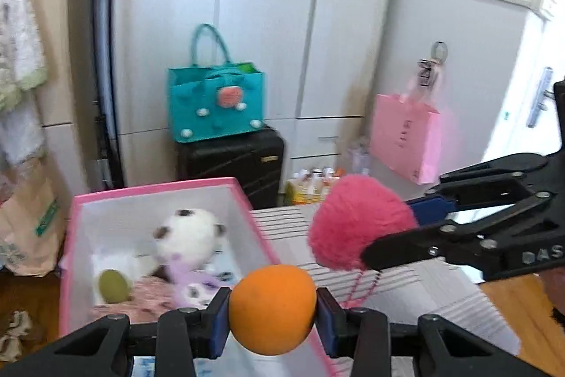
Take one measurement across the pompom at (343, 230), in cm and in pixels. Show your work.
Physical size ≈ 6.1 cm
Opposite edges: (313, 255), (392, 191)
Size in the image = √((392 - 313)² + (255 - 191)²) = 102 px
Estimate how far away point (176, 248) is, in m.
0.371
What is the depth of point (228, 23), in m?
0.961
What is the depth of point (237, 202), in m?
0.404
